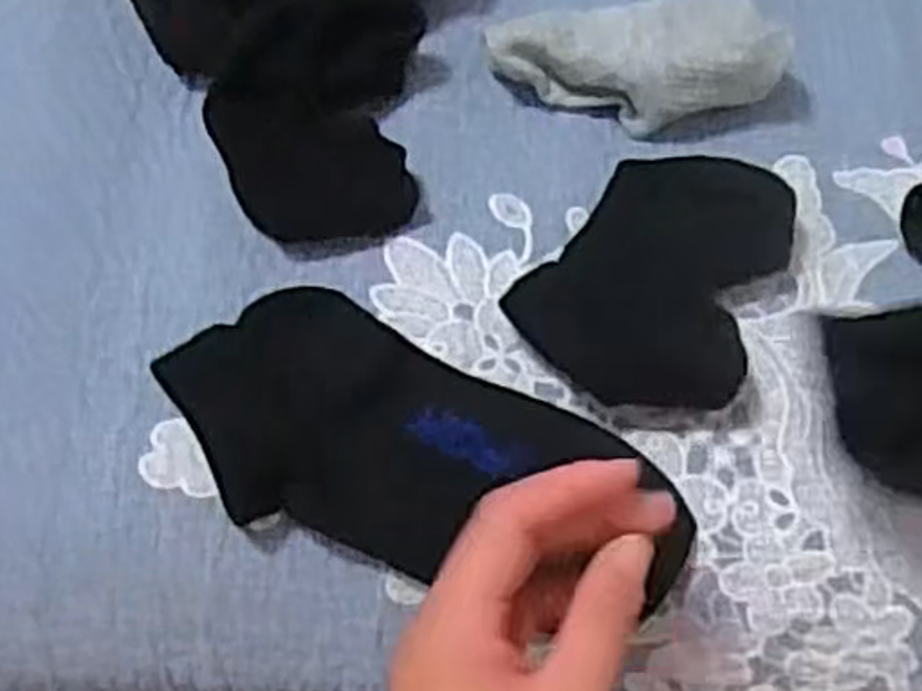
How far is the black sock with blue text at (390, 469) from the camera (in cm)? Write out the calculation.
Endpoints: (172, 349), (665, 603)
True size ≈ 20.2 cm
Size in pixels = √((665 − 172)² + (603 − 349)²) = 555 px
Focal length ≈ 1190 px
Depth = focal length × true size ÷ size in pixels = 1190 × 20.2 ÷ 555 = 43.3 cm
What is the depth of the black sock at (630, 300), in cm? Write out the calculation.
Endpoints: (524, 274), (783, 273)
True size ≈ 10.4 cm
Size in pixels = √((783 − 524)² + (274 − 273)²) = 259 px
Depth = focal length × true size ÷ size in pixels = 1190 × 10.4 ÷ 259 = 47.8 cm
